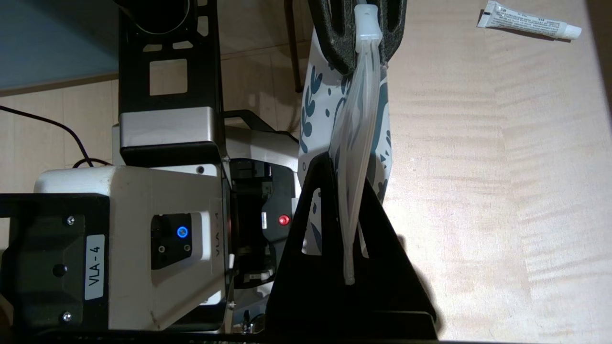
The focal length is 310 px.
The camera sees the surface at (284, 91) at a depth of 107.3 cm.
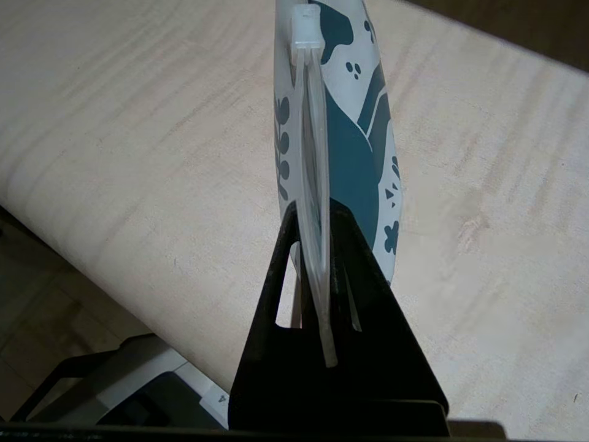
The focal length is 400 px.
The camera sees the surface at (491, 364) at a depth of 14.8 cm.
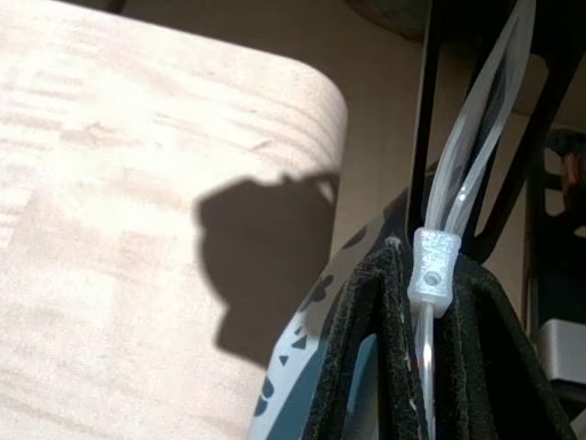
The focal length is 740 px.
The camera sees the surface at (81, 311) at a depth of 29.6 cm.
